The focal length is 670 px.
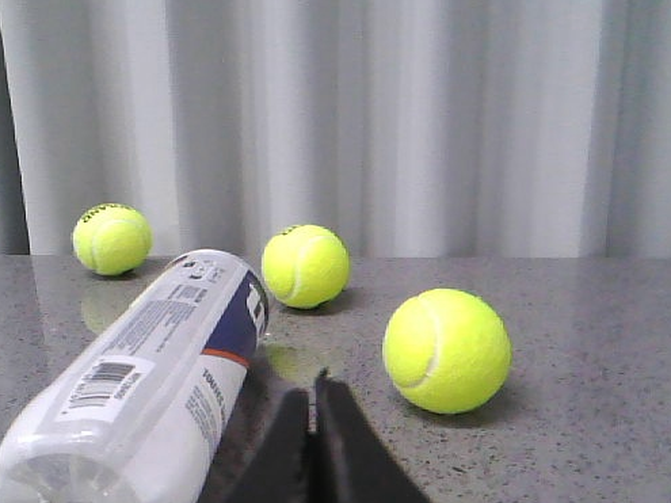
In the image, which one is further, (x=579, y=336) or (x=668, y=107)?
(x=668, y=107)

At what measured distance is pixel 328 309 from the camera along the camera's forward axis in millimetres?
521

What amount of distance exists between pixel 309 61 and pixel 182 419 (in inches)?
17.65

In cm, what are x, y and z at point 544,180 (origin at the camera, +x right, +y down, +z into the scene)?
(20.1, -6.8, 65.6)

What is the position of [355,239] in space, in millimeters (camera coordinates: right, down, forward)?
(21, -13, 694)

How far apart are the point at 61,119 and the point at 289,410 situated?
2.107 feet

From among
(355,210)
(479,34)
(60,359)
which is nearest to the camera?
(60,359)

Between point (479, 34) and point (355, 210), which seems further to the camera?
point (355, 210)

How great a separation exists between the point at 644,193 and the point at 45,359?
0.560 meters

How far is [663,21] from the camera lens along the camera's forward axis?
0.624 meters

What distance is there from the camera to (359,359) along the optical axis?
16.87 inches

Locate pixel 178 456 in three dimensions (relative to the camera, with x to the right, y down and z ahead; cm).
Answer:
(-5.6, 7.3, 23.7)

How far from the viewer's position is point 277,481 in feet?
0.269

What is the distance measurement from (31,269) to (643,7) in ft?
2.024

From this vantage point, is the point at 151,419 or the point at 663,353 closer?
the point at 151,419

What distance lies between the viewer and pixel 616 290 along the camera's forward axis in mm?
563

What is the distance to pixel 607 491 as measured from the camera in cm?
29.8

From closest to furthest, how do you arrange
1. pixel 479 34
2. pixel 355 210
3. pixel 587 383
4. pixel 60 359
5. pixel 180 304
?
pixel 180 304 → pixel 587 383 → pixel 60 359 → pixel 479 34 → pixel 355 210

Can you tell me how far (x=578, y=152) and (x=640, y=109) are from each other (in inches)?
3.04

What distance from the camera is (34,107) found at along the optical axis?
650 millimetres

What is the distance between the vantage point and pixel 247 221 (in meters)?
0.698

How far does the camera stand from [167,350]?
10.87 inches

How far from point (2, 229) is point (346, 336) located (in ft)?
1.432
